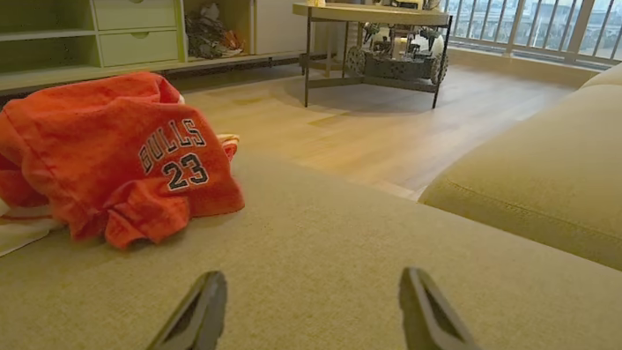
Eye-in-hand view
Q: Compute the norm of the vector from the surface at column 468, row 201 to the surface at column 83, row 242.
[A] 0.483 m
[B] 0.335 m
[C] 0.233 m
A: [A] 0.483 m
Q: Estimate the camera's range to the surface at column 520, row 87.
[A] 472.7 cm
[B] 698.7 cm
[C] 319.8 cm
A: [C] 319.8 cm
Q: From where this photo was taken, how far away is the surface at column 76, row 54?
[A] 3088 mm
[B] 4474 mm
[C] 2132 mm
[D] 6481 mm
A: [C] 2132 mm
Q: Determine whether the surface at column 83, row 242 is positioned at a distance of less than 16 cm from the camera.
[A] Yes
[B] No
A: [B] No
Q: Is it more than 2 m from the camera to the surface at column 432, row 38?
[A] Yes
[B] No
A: [A] Yes
